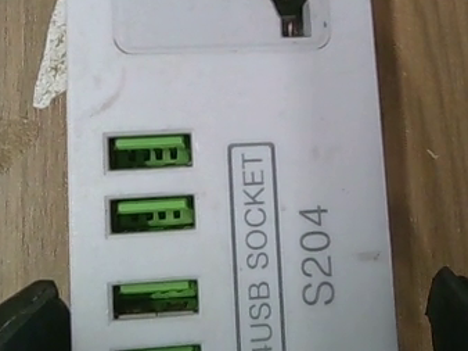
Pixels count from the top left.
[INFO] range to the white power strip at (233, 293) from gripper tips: 1.7 centimeters
